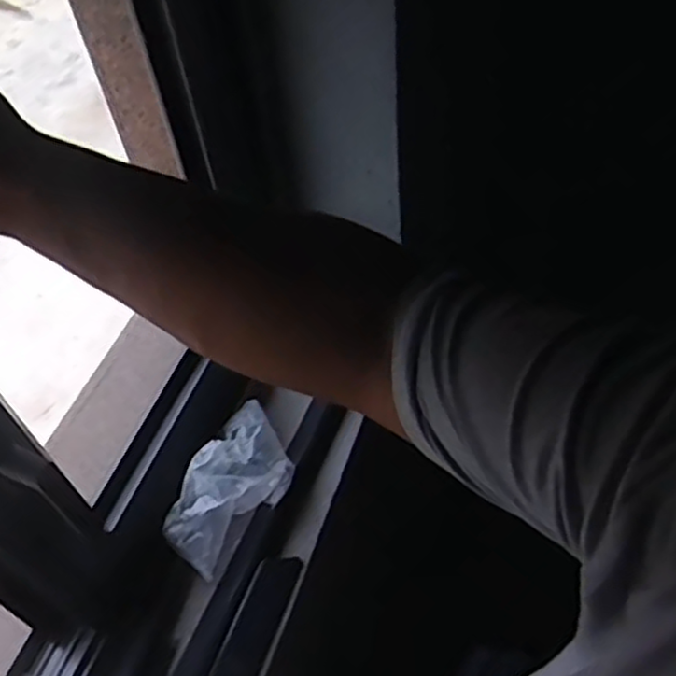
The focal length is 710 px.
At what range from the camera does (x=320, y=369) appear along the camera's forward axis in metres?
0.406

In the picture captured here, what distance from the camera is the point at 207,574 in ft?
2.470

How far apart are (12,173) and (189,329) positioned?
12.6 centimetres

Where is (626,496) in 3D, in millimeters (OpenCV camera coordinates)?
(102, 56, 251)

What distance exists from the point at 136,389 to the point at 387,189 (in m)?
0.419

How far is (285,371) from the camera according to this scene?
1.337ft

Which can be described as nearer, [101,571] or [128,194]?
[128,194]

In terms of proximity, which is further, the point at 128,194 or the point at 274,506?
the point at 274,506

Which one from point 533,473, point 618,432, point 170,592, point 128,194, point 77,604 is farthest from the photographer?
point 170,592

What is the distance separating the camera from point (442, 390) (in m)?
0.332

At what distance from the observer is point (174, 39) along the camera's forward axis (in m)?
0.653

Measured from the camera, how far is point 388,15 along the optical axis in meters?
0.632

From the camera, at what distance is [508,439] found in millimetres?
301

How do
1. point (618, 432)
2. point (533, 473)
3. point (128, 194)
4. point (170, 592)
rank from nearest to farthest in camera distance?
point (618, 432), point (533, 473), point (128, 194), point (170, 592)

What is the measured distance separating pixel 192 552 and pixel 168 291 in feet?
1.427

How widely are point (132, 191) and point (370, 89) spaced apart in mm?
370

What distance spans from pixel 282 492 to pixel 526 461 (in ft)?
1.776

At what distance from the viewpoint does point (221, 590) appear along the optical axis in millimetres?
772

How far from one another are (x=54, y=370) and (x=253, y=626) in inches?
58.37

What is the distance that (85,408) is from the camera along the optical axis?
882 mm

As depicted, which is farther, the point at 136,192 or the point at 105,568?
the point at 105,568

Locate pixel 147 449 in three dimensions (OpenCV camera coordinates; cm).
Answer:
(-20.3, 11.9, 75.4)

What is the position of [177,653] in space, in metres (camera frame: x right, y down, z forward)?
(-0.164, 0.323, 0.728)
